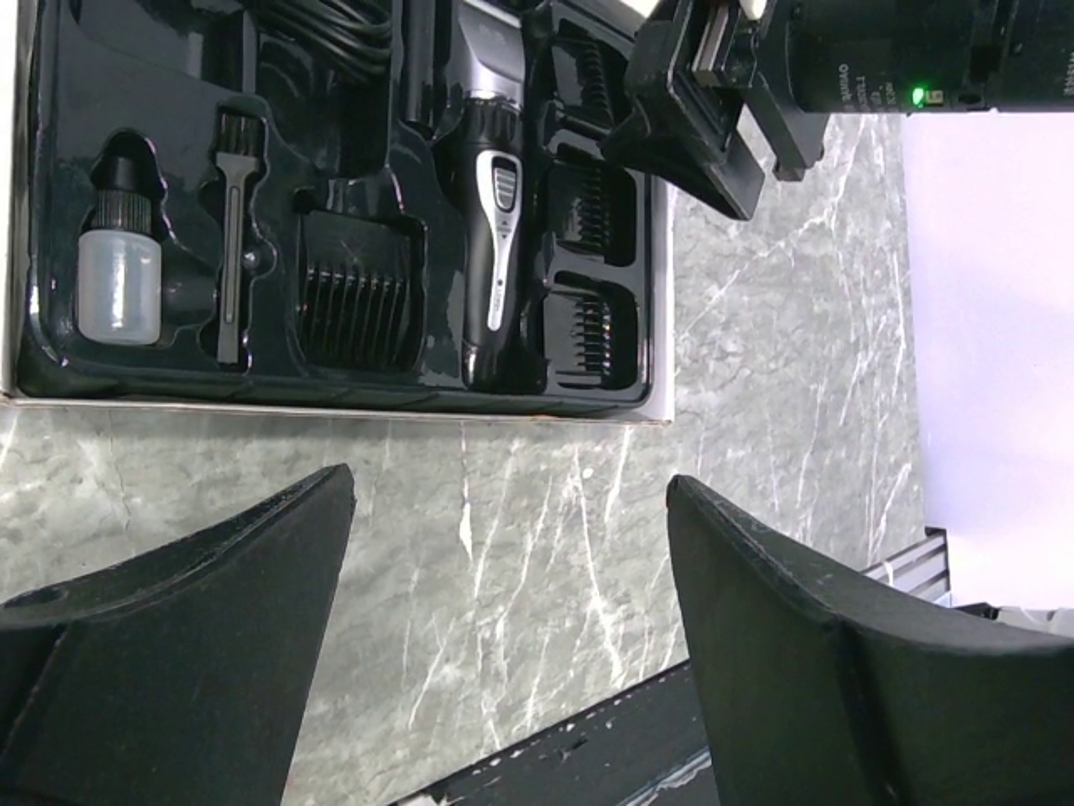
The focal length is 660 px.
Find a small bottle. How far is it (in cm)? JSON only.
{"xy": [118, 247], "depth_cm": 18.6}
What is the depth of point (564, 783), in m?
0.359
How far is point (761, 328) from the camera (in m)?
0.506
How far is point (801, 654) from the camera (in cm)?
7.6
